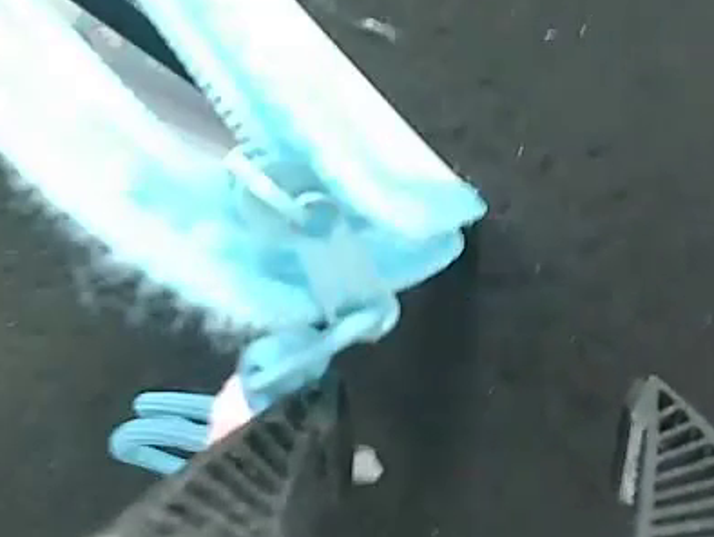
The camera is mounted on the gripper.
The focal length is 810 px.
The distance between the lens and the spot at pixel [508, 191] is twenty-seven centimetres.
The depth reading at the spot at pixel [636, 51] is twenty-nine centimetres.
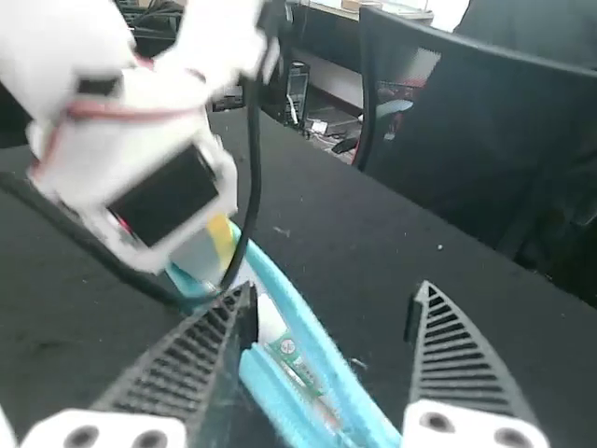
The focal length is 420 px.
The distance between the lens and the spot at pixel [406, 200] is fifty-one centimetres.
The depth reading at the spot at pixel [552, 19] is fifty-eight centimetres.
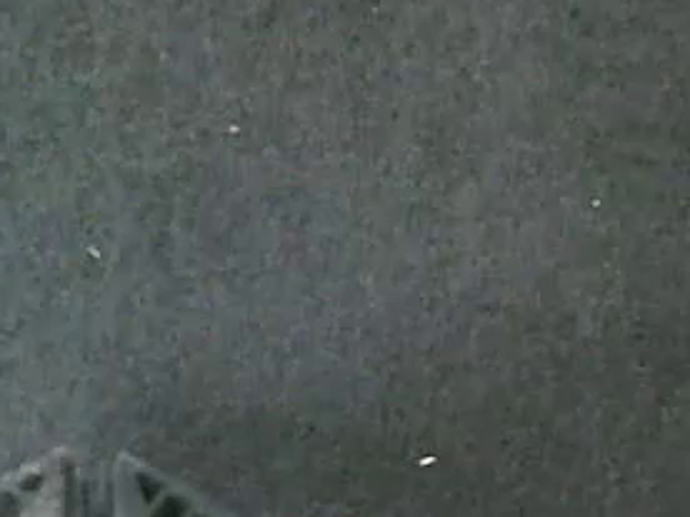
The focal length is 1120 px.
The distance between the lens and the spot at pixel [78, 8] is fifteen centimetres.
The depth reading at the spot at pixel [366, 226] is fifteen centimetres.
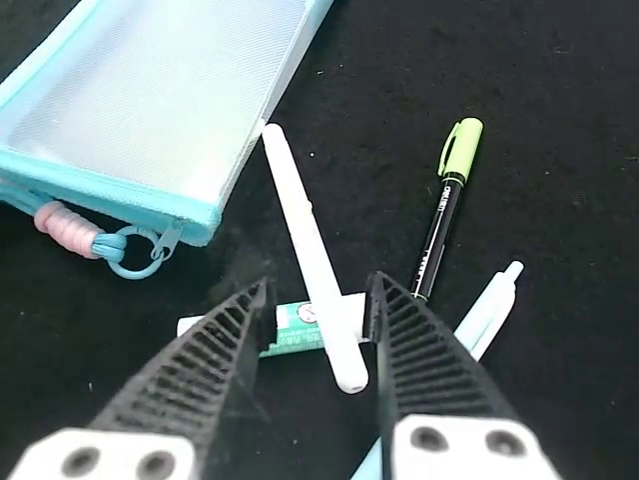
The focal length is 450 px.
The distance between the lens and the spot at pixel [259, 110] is twenty-two centimetres.
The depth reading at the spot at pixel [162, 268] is twenty centimetres.
